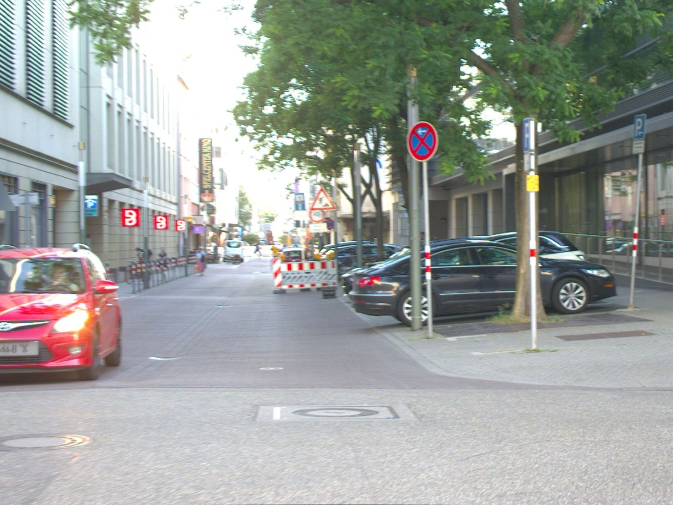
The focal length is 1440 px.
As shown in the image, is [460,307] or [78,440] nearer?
[78,440]

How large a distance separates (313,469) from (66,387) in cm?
633

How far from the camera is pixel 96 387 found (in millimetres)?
14624

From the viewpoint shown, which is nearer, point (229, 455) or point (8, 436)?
point (229, 455)

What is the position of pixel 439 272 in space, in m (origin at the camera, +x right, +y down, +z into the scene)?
(1.56, 0.31, 21.71)

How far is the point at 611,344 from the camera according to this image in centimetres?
1855

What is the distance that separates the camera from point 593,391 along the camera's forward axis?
553 inches

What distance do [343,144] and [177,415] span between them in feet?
91.8

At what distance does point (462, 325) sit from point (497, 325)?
78cm

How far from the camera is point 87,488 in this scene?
8447mm

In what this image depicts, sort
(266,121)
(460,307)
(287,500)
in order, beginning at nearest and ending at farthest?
(287,500) → (460,307) → (266,121)

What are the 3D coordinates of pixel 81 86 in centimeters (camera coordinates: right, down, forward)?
(-886, -573, 5005)

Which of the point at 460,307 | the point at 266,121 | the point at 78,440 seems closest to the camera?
the point at 78,440

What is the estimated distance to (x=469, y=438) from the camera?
33.5 feet

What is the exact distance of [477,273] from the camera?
70.8 feet

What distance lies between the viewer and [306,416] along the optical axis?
11.9 meters

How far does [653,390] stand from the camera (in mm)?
14177

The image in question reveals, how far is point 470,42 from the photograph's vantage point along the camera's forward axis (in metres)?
22.1

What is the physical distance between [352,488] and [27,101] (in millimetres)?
32393

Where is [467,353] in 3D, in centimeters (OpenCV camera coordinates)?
(171, 131, 1887)

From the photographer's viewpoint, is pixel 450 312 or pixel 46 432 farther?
pixel 450 312

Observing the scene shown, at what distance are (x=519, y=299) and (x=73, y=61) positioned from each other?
2706cm

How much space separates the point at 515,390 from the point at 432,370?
9.36 feet
